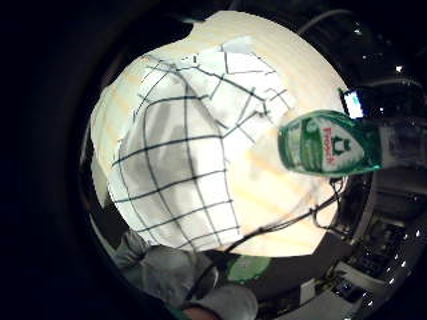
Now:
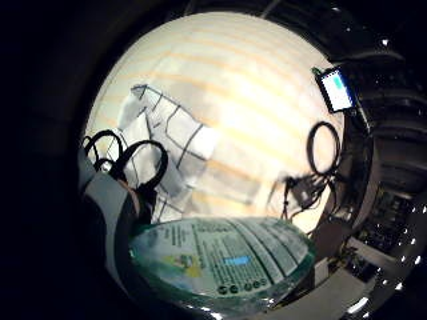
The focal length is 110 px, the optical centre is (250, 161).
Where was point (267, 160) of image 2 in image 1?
hidden
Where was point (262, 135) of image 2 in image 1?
hidden
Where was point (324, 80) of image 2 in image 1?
[346, 97]
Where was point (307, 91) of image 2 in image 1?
[336, 99]
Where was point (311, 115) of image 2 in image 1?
hidden
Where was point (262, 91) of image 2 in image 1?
[315, 88]
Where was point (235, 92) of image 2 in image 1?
[303, 82]
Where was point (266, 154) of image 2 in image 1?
hidden
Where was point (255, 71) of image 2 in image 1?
[311, 76]
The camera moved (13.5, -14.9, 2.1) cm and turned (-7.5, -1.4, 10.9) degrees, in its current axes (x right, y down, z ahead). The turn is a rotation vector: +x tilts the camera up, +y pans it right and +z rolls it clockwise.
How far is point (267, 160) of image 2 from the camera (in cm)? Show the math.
In image 1: hidden, so can't triangulate
Depth ≈ 20.5 cm
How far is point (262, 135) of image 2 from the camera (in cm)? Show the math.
In image 1: hidden, so can't triangulate
Depth ≈ 19.7 cm
